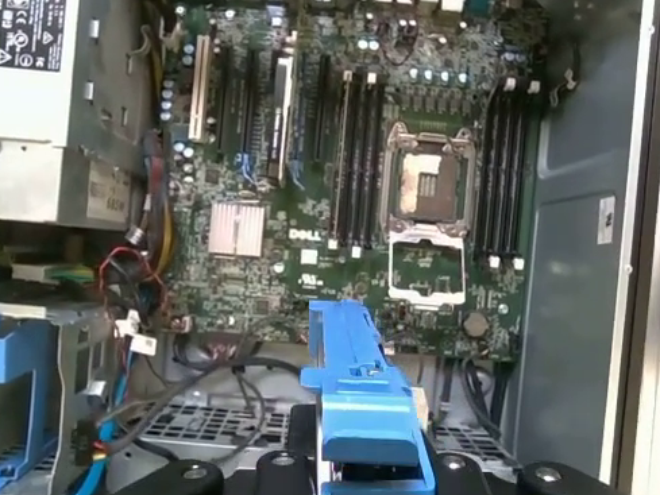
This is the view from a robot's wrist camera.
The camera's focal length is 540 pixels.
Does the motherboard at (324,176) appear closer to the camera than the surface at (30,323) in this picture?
No.
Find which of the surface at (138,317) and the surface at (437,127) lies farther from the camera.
The surface at (437,127).
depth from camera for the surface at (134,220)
439 mm.
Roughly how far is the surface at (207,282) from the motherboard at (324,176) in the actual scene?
136 mm.
